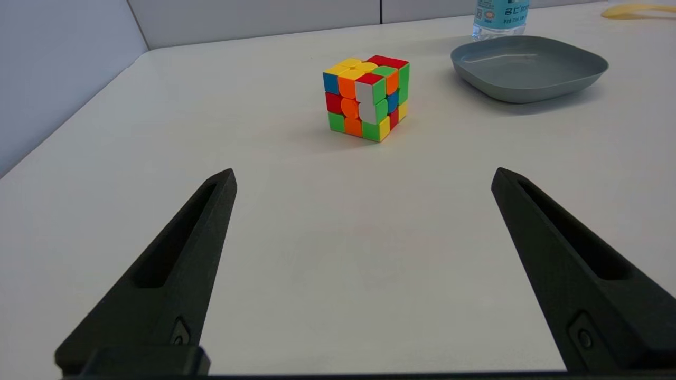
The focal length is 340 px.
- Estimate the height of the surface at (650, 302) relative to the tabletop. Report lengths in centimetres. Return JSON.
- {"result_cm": 10.7}
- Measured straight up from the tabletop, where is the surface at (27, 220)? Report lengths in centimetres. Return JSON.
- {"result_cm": 0.0}
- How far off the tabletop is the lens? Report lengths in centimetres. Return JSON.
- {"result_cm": 17.3}
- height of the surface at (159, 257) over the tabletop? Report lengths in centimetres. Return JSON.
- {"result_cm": 11.1}
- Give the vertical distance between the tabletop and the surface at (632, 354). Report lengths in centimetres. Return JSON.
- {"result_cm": 10.5}
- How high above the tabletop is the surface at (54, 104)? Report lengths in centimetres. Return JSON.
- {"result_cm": 2.0}
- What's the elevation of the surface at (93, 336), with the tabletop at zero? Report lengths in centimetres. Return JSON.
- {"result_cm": 11.7}
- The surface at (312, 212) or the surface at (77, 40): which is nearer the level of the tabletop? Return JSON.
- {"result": "surface at (312, 212)"}
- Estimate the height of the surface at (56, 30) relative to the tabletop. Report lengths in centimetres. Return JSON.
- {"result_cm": 8.2}
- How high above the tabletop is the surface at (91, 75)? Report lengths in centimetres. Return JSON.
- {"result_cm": 2.2}
